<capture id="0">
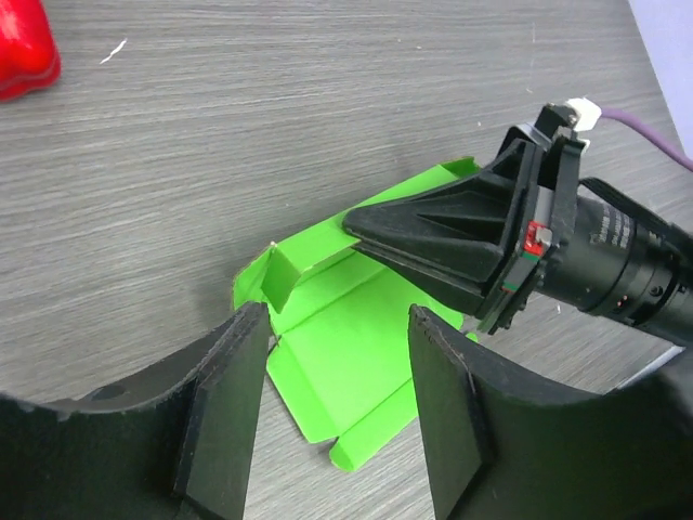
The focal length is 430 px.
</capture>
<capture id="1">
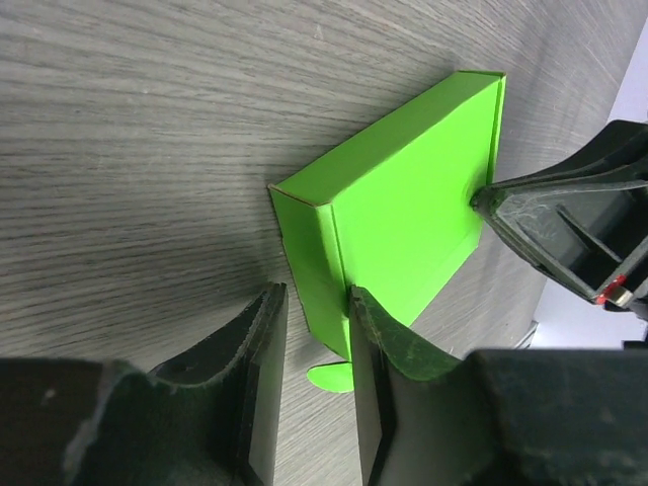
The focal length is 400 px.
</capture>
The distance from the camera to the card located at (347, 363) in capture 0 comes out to 29.7 cm.
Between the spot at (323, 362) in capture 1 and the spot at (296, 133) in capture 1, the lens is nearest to the spot at (296, 133) in capture 1.
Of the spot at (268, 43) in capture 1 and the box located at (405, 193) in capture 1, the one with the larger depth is the box located at (405, 193) in capture 1.
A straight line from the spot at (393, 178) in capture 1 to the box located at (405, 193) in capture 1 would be 1.3 cm long.
